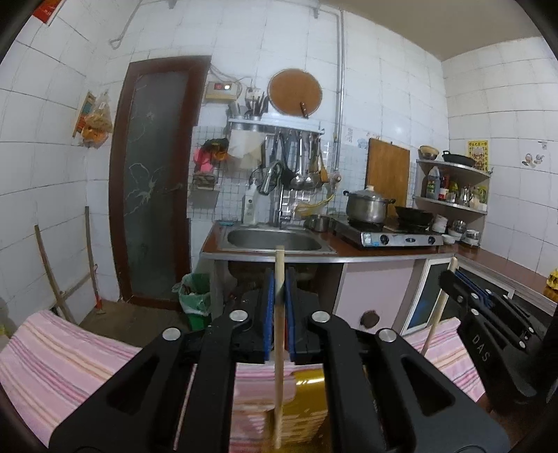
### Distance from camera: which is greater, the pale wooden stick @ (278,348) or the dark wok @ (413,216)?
dark wok

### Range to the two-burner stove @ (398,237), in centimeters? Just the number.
103.2

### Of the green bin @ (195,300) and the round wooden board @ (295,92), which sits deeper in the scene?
round wooden board

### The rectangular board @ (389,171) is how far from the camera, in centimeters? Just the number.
146.6

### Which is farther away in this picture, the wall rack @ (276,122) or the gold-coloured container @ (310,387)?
wall rack

